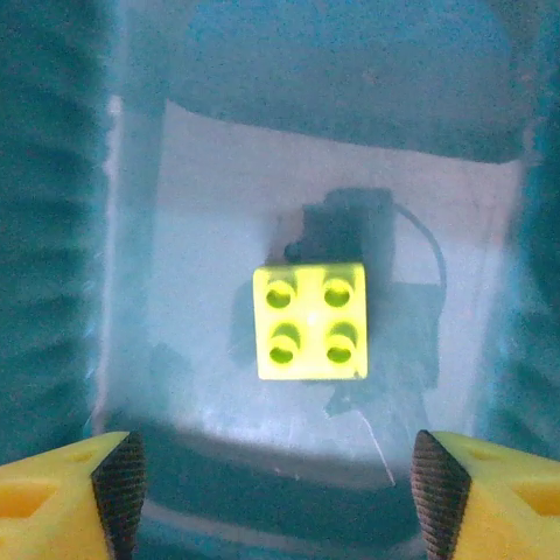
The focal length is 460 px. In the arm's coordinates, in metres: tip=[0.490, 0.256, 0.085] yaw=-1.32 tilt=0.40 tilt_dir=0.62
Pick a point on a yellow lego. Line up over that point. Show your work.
Yellow lego: at (309, 306)
Spot straight below the gripper: (300, 387)
Error right in the picture ≈ 0.003 m
Error up in the picture ≈ 0.025 m
Picture right, in the arm's axes = (cos(yaw), sin(yaw)) = (cos(-1.32), sin(-1.32)) = (0.248, -0.969)
Picture up, in the arm's axes = (-sin(yaw), cos(yaw)) = (0.969, 0.248)
Move = error right × picture right + error up × picture up = 0.003 × (0.248, -0.969) + 0.025 × (0.969, 0.248) = (0.025, 0.003) m
Target = tip + move = (0.490, 0.256) + (0.025, 0.003) = (0.515, 0.259) m
Length of the move = √(0.025² + 0.003²) = 0.025 m
Lined up before the move (within 0.02 m)? 0.025 ≥ 0.02, so no
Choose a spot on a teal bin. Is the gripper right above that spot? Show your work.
Teal bin: at (107, 160)
Spot straight below the gripper: (300, 387)
Error right in the picture ≈ -0.067 m
Error up in the picture ≈ 0.073 m
Picture right, in the arm's axes = (cos(yaw), sin(yaw)) = (cos(-1.32), sin(-1.32)) = (0.248, -0.969)
Picture up, in the arm's axes = (-sin(yaw), cos(yaw)) = (0.969, 0.248)
Move = error right × picture right + error up × picture up = -0.067 × (0.248, -0.969) + 0.073 × (0.969, 0.248) = (0.054, 0.083) m
Target = tip + move = (0.490, 0.256) + (0.054, 0.083) = (0.544, 0.339) m
Length of the move = √(0.054² + 0.083²) = 0.099 m
Lined up (within 0.02 m)? 0.099 ≥ 0.02, so no
